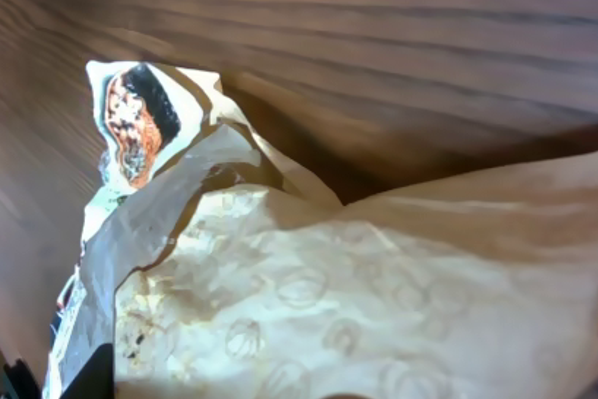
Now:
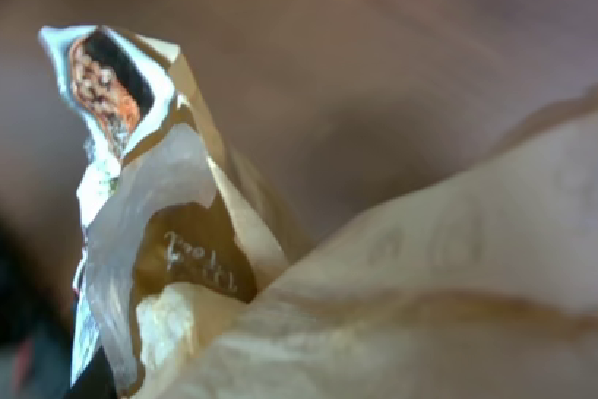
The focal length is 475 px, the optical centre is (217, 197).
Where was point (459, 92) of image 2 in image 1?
hidden
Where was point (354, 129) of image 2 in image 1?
hidden
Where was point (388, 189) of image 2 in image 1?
out of view
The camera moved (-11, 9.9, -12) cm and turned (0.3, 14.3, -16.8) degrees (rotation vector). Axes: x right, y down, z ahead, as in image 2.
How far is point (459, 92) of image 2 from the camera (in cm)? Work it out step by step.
In image 1: hidden, so can't triangulate
Depth by eye ≈ 24.0 cm
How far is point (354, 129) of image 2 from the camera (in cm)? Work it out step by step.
In image 1: hidden, so can't triangulate
Depth by eye ≈ 27.6 cm
